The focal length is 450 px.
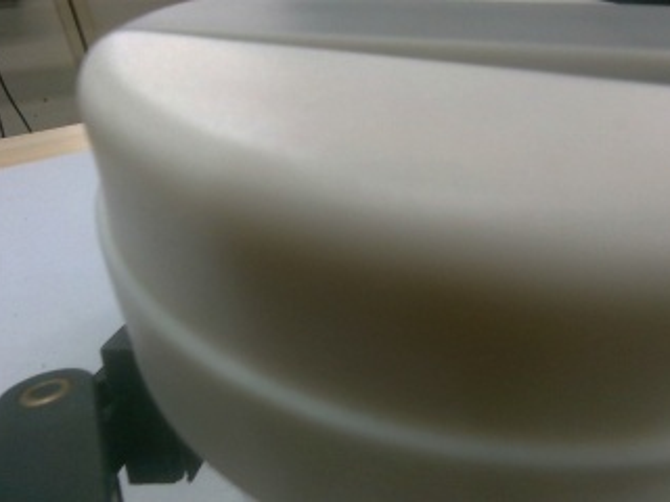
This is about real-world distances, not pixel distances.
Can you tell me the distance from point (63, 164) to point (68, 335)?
138mm

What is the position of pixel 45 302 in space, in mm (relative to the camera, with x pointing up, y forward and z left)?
(-19, 177, 108)

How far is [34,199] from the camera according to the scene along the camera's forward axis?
23.2 cm

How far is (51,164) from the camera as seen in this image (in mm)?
262

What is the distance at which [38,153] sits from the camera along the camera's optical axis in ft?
1.033

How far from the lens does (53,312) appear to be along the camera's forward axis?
0.172 meters

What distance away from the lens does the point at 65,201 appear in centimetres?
23.1

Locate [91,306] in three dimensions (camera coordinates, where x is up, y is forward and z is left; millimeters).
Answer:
(-21, 174, 90)

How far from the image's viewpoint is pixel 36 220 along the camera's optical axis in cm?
21.8

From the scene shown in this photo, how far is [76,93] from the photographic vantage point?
125.7 cm

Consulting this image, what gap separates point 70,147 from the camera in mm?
324

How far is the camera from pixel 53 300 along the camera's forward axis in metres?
0.177

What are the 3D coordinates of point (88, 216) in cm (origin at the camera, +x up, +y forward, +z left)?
(1.6, 22.1, 11.5)
